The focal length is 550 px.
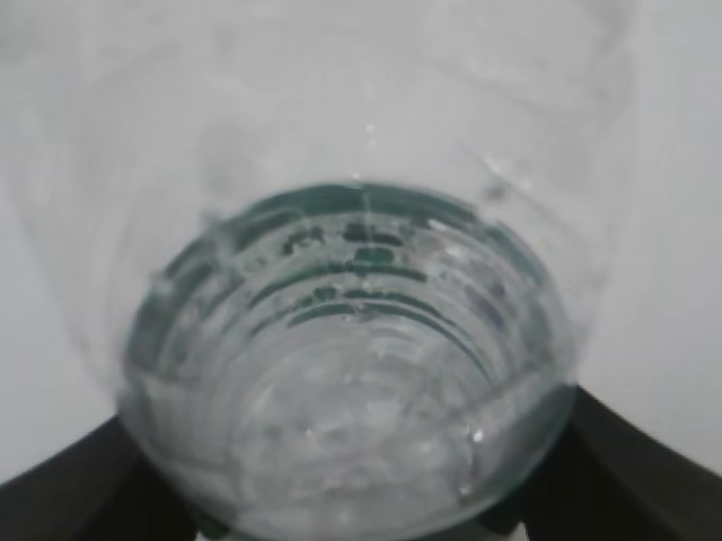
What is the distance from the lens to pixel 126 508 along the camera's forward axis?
7.2 centimetres

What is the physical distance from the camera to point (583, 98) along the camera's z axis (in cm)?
26.9

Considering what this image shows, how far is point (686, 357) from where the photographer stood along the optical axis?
16.2cm

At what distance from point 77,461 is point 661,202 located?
0.686 feet

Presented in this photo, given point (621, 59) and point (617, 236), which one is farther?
point (621, 59)

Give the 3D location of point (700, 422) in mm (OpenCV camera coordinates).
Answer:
(89, 46, 148)

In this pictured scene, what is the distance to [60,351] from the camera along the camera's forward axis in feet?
0.576

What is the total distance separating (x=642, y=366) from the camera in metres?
0.161

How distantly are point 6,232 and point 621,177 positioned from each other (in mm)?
244

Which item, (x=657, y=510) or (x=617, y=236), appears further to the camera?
(x=617, y=236)

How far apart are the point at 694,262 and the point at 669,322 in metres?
0.031

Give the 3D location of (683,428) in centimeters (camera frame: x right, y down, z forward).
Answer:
(8.4, 4.7, 14.7)

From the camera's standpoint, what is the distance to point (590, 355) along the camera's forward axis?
0.165 metres

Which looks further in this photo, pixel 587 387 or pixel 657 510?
pixel 587 387

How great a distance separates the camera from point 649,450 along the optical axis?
0.253 ft

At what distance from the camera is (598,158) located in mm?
235

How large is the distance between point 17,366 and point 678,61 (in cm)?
32.1
